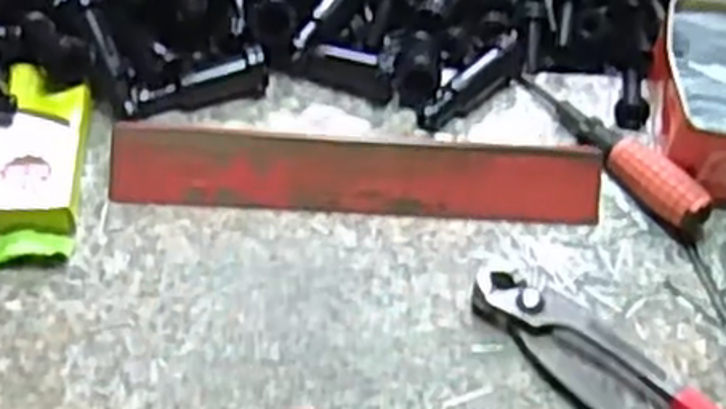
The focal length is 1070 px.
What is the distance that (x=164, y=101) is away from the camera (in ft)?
1.796

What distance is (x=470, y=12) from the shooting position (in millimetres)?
597

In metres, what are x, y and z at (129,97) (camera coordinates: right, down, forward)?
(-0.119, -0.055, 0.544)

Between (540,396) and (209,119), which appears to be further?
(209,119)

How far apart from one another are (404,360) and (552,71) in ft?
0.684

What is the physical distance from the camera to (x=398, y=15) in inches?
23.33

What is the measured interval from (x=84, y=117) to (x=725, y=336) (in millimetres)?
319

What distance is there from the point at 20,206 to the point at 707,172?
0.321m

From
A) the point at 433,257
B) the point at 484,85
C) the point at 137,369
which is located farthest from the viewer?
the point at 484,85

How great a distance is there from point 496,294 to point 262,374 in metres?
0.108

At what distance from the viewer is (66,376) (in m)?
0.450

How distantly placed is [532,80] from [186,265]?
0.223 meters

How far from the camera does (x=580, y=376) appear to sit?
46.2 centimetres

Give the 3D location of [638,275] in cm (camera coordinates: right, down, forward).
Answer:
(12.8, 3.3, 50.4)

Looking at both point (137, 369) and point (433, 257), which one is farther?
point (433, 257)

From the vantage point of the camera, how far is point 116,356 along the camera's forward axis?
0.458 metres

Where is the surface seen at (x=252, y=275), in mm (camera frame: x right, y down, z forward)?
(-50, 32, 490)

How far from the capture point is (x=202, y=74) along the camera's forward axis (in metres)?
0.549

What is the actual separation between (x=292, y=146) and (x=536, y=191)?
0.119 meters

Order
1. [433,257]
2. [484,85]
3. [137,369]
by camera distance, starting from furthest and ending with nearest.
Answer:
[484,85]
[433,257]
[137,369]

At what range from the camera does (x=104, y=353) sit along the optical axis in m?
0.459

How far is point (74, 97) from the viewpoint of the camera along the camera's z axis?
526 millimetres
